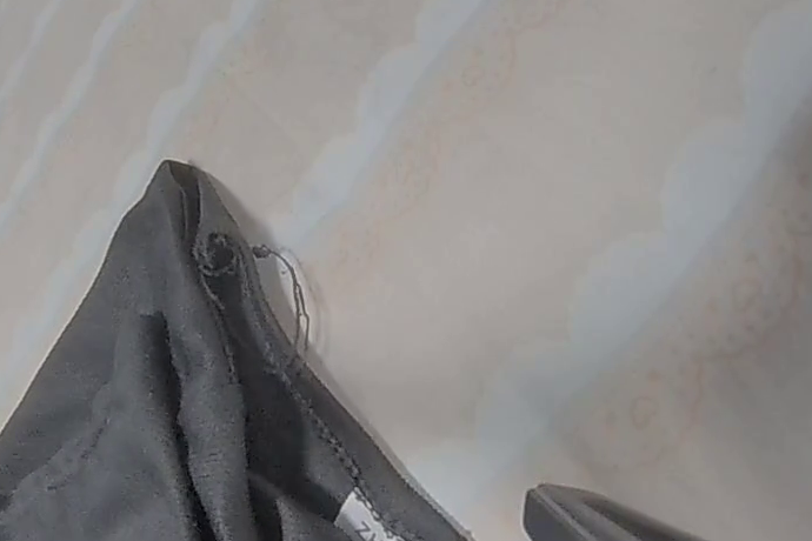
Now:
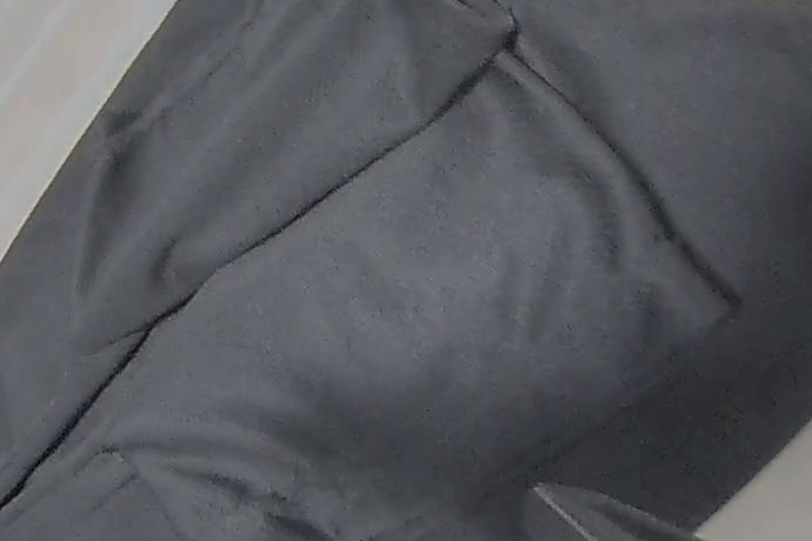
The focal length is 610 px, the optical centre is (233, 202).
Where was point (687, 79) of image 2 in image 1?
out of view
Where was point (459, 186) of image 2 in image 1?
out of view
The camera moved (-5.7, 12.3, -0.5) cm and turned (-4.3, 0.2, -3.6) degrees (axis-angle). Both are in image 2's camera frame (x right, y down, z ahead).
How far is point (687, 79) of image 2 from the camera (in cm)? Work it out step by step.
Same point in image 1: out of view, so can't triangulate
Depth by eye ~ 10.3 cm
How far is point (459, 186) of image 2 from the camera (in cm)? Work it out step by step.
Same point in image 1: out of view, so can't triangulate
Depth by eye ~ 13.1 cm
